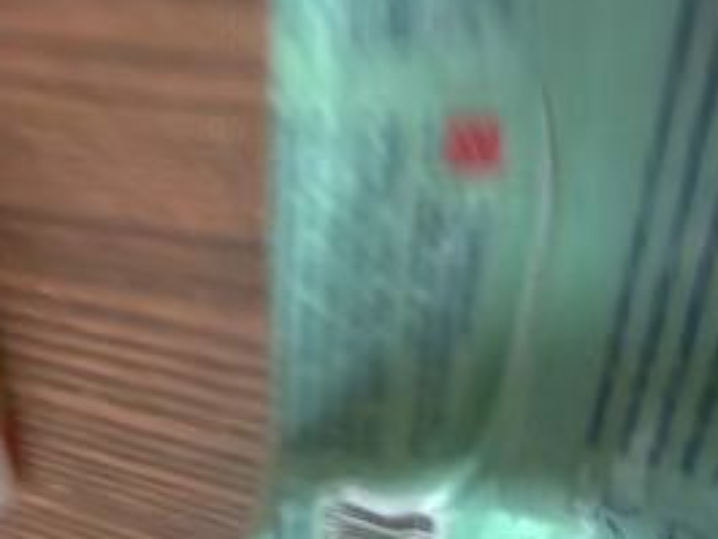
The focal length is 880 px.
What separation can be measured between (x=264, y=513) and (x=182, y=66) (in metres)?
0.07

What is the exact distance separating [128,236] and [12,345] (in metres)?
0.03

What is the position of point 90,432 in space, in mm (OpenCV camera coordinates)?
(-45, 28, 143)

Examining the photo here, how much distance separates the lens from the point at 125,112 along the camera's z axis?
0.12 m

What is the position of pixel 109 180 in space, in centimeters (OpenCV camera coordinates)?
(-3.7, -1.4, 12.8)

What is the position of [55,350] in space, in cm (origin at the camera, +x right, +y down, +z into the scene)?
(-5.1, 1.4, 14.1)

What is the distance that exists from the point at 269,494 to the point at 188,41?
68 mm

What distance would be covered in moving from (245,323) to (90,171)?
33 mm

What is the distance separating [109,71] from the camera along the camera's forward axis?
0.12 m

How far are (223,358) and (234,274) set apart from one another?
0.01 metres

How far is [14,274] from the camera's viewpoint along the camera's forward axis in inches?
5.46

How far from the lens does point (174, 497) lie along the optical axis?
0.14 meters

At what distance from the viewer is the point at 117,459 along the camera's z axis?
0.471 feet

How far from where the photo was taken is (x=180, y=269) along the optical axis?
129 millimetres

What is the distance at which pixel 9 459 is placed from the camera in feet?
0.49

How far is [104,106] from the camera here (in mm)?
125

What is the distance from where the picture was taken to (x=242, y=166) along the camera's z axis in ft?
0.40
